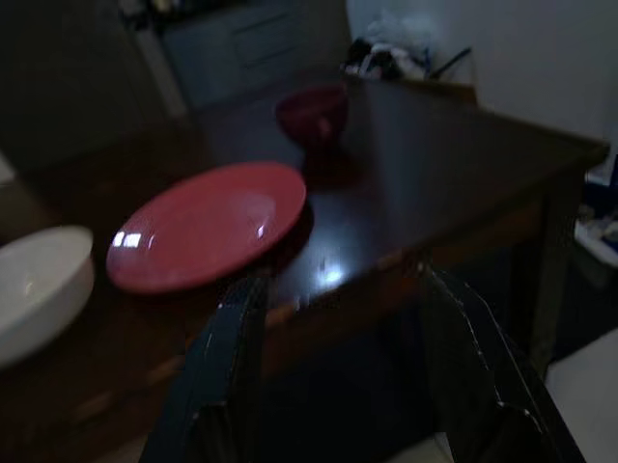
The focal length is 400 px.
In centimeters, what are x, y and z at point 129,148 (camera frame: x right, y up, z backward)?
(-38.0, 17.1, -80.6)

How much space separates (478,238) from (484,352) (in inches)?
10.66

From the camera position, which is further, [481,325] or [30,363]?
[30,363]

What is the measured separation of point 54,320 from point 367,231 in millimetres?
259

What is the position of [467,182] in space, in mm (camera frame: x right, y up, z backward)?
(134, 41, -339)

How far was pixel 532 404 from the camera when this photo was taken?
2.56 inches

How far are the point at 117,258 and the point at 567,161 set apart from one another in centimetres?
40.3

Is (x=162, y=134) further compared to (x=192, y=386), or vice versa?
(x=162, y=134)

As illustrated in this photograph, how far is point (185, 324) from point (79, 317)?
10.8 centimetres

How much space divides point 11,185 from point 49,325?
0.684m

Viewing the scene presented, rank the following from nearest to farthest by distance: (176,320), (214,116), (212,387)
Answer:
(212,387), (176,320), (214,116)

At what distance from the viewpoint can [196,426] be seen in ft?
0.202

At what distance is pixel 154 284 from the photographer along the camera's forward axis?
31.5cm

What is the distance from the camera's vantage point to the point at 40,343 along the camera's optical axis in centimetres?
30.2

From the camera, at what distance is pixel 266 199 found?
0.397 meters

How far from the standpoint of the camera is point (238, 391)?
7.1cm

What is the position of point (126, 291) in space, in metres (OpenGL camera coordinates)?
(-0.162, -0.053, -0.338)

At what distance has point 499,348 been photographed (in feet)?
0.243

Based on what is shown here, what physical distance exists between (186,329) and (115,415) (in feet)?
0.227

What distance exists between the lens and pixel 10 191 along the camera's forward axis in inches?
31.29

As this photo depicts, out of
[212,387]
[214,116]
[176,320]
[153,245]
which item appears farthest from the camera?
[214,116]

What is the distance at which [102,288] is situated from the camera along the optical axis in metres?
0.351

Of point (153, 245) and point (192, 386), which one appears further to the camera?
point (153, 245)
